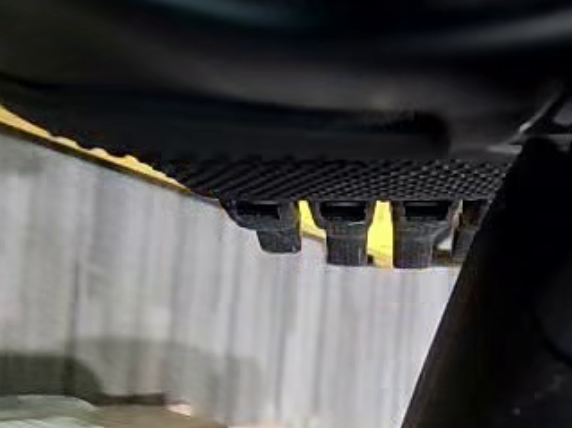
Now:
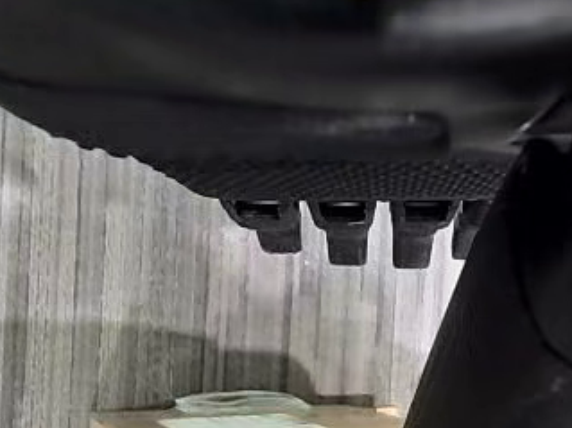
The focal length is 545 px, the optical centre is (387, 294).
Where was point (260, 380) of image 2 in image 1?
[42, 384]
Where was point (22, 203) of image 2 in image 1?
out of view
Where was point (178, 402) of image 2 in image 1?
out of view
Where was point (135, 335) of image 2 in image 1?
out of view
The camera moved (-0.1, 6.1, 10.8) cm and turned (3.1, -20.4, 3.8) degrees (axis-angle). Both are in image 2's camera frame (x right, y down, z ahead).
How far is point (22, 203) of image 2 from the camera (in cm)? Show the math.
Match in image 1: out of view, so can't triangulate
Depth by eye ≈ 48.3 cm
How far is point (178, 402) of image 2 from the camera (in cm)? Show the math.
Match in image 1: out of view, so can't triangulate
Depth by eye ≈ 53.9 cm
